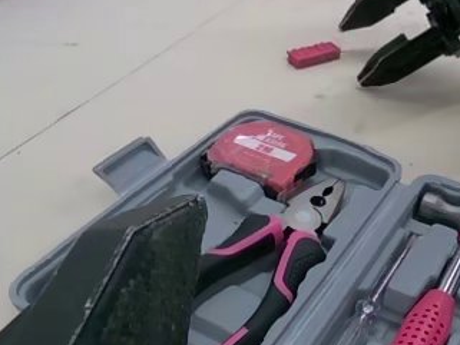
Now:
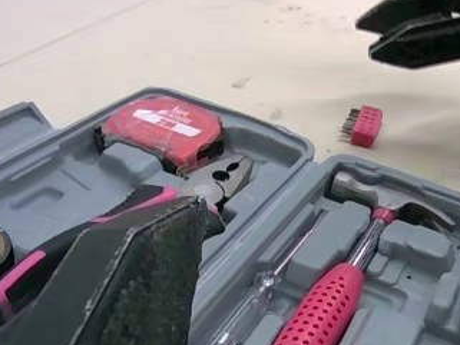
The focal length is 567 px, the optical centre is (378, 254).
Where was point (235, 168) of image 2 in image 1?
[330, 192]
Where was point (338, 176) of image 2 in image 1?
[426, 198]
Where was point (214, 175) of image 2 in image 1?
[311, 201]
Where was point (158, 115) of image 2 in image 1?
[256, 140]
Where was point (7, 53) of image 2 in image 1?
[113, 75]
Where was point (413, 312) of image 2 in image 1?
out of view
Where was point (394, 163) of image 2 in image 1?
out of view
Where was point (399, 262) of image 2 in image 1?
out of view
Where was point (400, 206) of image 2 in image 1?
out of view
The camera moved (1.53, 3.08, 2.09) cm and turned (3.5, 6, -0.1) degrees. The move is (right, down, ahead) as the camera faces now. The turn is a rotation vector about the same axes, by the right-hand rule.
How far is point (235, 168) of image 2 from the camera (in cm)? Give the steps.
Match in image 1: (330, 192)
Lens distortion: small
Corrected for the turn = (330, 192) rotated by (-3.5, -6, 0.1) degrees = (270, 226)
Disparity in y = 226 - 168 = 58 px
Pixels from centre = 226 - 254 = -28 px
Depth = (focal length * move down - pixels from centre * move ahead) / disparity = (567 * 3.08 - (-28) * 2.09) / 58 = (1746.36 - (-58.52)) / 58 = 1804.88 / 58 = 31.1 cm
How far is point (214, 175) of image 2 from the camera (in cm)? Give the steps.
Match in image 1: (311, 201)
Lens distortion: small
Corrected for the turn = (311, 201) rotated by (-3.5, -6, 0.1) degrees = (250, 235)
Disparity in y = 235 - 175 = 60 px
Pixels from centre = 235 - 254 = -19 px
Depth = (focal length * move down - pixels from centre * move ahead) / disparity = (567 * 3.08 - (-19) * 2.09) / 60 = (1746.36 - (-39.71)) / 60 = 1786.07 / 60 = 29.8 cm
